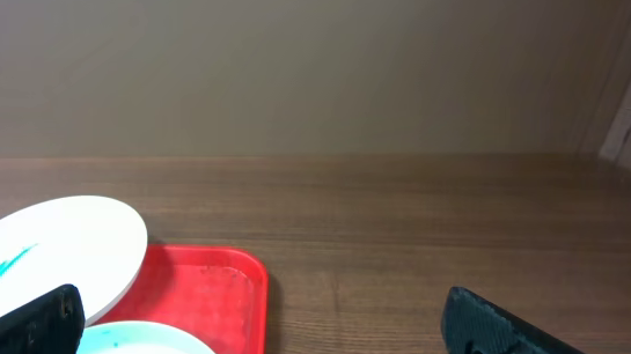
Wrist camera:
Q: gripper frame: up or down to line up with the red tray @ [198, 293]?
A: Down.
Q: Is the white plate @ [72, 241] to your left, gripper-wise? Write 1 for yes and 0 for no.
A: 1
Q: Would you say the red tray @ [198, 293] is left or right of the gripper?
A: Left.
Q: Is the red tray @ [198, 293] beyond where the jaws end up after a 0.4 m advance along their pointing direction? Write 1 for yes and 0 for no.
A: 0
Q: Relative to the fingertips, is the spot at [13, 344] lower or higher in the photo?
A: Lower.
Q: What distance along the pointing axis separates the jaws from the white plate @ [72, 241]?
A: About 0.256 m.
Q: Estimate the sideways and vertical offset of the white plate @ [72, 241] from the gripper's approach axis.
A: Left 0.205 m and down 0.167 m.
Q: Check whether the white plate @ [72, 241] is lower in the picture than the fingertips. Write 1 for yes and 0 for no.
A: 0.
